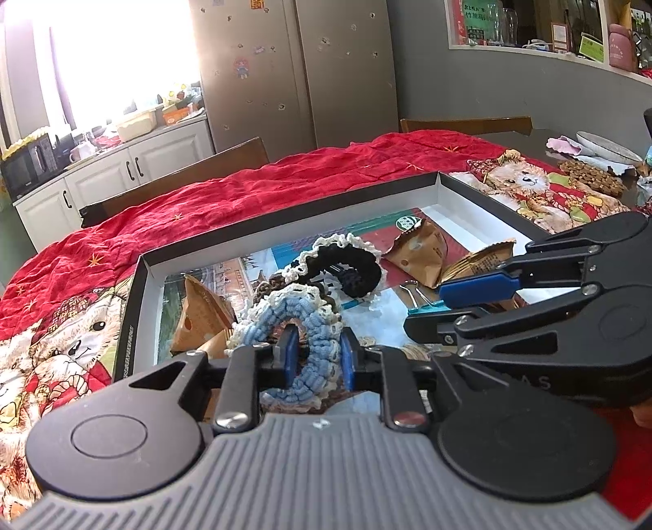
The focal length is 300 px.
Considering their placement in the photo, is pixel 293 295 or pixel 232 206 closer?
pixel 293 295

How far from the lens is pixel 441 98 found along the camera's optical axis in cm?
114.6

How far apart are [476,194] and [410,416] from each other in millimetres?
259

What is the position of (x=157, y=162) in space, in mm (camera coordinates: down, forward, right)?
(-511, 1388, -878)

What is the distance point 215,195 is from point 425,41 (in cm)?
126.9

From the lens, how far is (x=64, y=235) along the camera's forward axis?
1.319 metres

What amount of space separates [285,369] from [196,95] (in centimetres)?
179.5

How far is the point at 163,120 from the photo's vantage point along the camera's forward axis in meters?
1.420

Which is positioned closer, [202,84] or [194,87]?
[202,84]

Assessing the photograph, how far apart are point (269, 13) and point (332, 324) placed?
1321 mm

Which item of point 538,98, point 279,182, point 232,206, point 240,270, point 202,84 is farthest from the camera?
point 202,84

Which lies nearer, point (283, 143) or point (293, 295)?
point (293, 295)

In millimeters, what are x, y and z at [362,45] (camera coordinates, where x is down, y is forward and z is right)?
(-982, 1138, 184)

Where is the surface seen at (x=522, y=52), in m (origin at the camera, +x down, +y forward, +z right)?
(-0.706, 0.681, 0.685)

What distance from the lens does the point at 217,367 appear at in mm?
92

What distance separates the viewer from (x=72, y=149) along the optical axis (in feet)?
4.111

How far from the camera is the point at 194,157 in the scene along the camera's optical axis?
1.451 meters

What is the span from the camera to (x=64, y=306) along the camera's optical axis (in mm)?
249

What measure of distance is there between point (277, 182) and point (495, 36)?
1.103 metres

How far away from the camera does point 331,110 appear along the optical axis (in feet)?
4.123

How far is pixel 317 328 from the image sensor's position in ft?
0.480

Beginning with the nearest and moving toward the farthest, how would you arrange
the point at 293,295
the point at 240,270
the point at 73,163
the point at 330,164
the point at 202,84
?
the point at 293,295 < the point at 240,270 < the point at 330,164 < the point at 202,84 < the point at 73,163

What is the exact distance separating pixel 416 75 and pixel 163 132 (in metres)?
1.307
